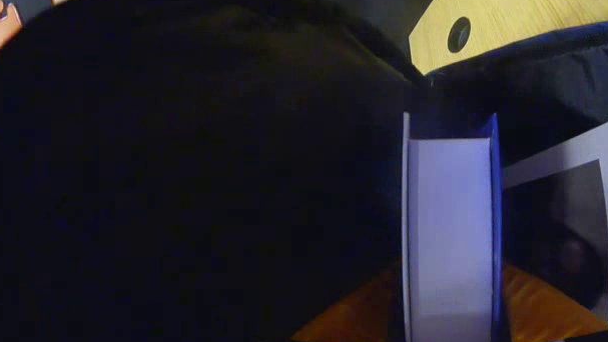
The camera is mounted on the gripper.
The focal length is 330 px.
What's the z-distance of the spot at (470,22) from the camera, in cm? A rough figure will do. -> ~33cm
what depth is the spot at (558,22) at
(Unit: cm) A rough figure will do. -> ~18cm
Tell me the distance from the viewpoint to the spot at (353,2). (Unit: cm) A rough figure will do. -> ~43cm
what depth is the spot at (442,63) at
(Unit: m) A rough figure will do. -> ~0.40m
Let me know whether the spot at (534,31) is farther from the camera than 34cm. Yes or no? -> no
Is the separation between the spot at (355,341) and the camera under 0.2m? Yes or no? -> yes
